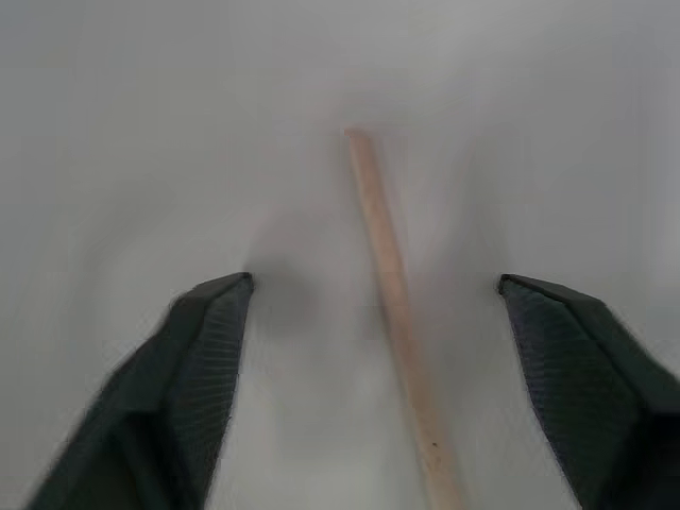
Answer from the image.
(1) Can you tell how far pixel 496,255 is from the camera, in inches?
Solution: 4.2
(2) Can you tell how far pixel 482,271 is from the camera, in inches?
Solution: 4.2
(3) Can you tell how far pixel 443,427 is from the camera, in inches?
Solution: 4.2
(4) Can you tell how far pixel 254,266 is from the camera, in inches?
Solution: 4.2
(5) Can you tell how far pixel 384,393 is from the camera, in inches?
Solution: 4.2
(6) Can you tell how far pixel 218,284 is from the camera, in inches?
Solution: 3.4
